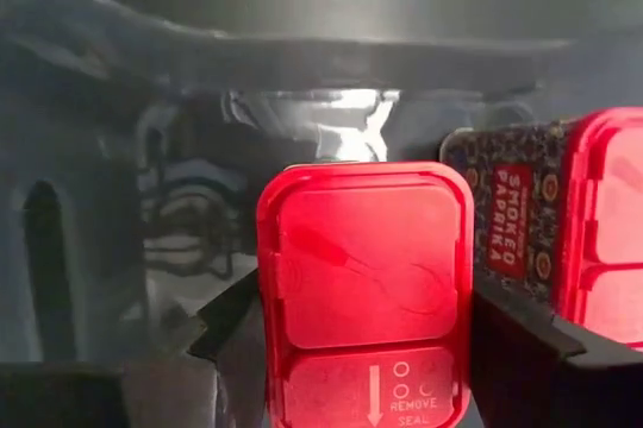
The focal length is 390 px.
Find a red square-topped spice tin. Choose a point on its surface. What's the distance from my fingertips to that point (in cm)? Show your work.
Where the fingertips would meet: pixel (365, 281), depth ≈ 10.9 cm
Red square-topped spice tin: pixel (364, 274), depth ≈ 9.0 cm
Forward = object depth − fingertip depth = 9.0 − 10.9 = -1.9 cm
Right of the fingertips ≈ -0.2 cm
Down from the fingertips ≈ -0.5 cm
Straight-line distance = √(forward² + right² + down²) = √((-1.9)² + (-0.2)² + (-0.5)²) = 2.0 cm
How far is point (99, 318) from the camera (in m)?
0.18
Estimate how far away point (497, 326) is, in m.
0.08
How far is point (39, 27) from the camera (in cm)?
16.1
